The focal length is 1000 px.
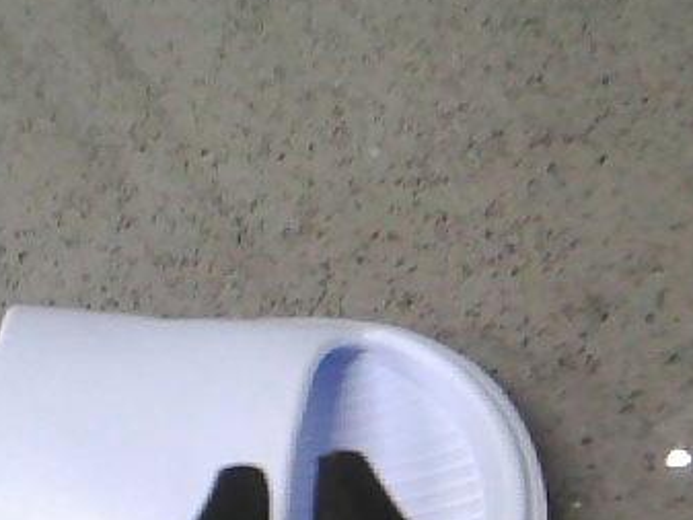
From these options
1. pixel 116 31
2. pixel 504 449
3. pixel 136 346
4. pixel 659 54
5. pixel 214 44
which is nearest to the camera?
pixel 504 449

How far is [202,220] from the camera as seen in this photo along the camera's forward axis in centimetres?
32.4

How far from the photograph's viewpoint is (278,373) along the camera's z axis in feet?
0.737

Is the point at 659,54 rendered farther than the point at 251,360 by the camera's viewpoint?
Yes

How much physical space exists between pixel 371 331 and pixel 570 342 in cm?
5.0

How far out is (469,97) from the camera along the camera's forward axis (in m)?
0.319

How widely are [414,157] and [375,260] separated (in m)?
0.039

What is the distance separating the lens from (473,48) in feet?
1.090

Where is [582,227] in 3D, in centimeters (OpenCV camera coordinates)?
(6.3, -0.9, 27.3)

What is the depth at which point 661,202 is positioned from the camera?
27.0cm

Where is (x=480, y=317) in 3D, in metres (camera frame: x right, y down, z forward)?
(0.035, 0.015, 0.266)

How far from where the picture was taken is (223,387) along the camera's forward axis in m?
0.222

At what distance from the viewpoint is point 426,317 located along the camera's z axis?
0.272 m

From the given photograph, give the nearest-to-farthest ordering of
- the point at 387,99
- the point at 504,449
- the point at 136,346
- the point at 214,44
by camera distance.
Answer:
the point at 504,449 → the point at 136,346 → the point at 387,99 → the point at 214,44

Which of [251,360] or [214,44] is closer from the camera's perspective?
[251,360]

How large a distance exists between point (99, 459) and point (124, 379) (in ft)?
0.072

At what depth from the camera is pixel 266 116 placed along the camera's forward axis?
13.64 inches

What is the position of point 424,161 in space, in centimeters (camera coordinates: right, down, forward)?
(2.4, -3.0, 30.8)

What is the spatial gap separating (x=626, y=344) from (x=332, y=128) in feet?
0.418

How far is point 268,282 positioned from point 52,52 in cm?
18.4

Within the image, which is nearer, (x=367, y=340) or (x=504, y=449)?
(x=504, y=449)

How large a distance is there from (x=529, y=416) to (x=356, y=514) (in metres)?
0.154

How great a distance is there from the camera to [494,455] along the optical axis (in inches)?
8.24
